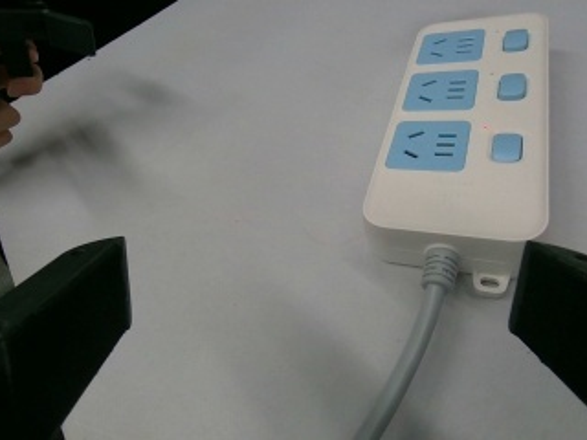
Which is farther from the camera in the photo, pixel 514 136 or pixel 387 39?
pixel 387 39

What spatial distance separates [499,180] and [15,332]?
0.554ft

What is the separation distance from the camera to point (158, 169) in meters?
0.29

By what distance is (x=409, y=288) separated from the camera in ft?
0.58

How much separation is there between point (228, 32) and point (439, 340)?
0.38 metres

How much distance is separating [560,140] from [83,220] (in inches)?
11.76

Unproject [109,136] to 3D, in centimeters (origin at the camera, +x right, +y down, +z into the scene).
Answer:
(-16.5, -7.5, 35.0)

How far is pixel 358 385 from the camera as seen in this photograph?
0.516 feet

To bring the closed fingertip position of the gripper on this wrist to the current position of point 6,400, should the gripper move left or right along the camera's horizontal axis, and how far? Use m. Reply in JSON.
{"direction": "left", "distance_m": 0.043}

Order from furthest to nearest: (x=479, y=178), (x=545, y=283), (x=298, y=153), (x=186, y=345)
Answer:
1. (x=298, y=153)
2. (x=186, y=345)
3. (x=479, y=178)
4. (x=545, y=283)

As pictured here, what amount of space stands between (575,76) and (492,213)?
0.444 ft

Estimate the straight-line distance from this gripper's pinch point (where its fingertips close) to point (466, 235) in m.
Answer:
0.07

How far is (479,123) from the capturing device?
0.19 metres

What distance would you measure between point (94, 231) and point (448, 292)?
22.6cm

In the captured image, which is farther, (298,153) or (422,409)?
(298,153)

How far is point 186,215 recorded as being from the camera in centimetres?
25.2

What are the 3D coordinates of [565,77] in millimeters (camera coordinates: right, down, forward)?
(155, -81, 231)

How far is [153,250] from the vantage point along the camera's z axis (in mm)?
241

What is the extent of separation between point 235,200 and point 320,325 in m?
0.10

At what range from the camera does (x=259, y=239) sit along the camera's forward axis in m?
0.22

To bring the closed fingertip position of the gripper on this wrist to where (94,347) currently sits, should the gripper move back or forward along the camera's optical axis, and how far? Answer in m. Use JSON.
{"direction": "back", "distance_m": 0.044}

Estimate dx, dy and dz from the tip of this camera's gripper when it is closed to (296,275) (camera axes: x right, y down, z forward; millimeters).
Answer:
(-3, 21, 86)

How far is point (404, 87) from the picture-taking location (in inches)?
8.75

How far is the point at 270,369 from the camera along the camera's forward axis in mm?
172

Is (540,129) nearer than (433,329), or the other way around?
(433,329)

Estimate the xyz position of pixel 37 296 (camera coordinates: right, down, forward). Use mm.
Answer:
(-40, 12, 60)

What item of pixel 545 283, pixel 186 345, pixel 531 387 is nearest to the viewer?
pixel 545 283
